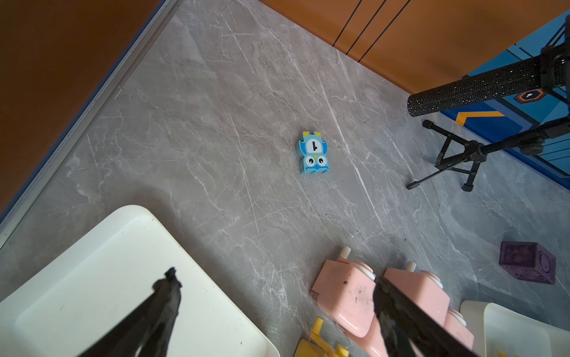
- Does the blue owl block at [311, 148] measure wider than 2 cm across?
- yes
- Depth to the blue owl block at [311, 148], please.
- approx. 34.9 cm
